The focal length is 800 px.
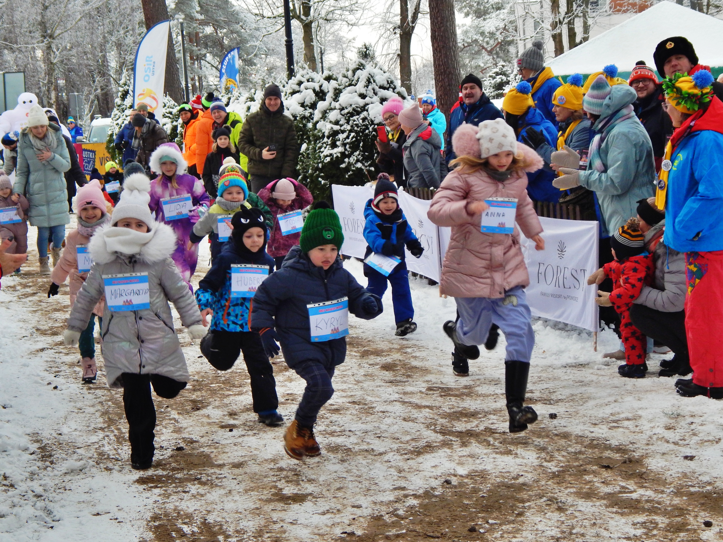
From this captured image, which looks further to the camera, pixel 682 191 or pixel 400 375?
pixel 400 375

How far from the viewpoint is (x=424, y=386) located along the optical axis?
6562 mm

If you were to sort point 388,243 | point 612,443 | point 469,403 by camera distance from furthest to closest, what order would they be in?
point 388,243, point 469,403, point 612,443

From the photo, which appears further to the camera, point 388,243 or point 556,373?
point 388,243

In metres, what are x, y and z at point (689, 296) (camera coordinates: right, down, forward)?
(2.29, 0.18, 5.56)

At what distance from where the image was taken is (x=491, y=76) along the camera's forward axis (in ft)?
117

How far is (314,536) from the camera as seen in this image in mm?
3949

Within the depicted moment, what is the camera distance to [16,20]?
2143 inches

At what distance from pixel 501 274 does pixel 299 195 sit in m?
4.22

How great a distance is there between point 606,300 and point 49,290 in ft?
17.4

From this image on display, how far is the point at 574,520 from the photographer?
395 centimetres

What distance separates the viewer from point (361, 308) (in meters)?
5.07

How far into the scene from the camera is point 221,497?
14.8ft

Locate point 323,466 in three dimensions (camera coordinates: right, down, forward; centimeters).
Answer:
(-24, 122, 496)

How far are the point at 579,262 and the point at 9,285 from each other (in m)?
8.33

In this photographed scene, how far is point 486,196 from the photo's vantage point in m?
5.47

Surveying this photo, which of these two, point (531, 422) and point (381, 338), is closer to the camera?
point (531, 422)

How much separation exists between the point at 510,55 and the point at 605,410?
174 ft

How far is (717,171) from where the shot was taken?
5242 mm

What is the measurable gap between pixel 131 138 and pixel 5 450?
33.6ft

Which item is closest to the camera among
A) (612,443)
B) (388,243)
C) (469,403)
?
(612,443)

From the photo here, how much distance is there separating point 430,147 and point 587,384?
4.69 m

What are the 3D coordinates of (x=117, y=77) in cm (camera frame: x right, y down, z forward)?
(-1801, -1424, 5862)
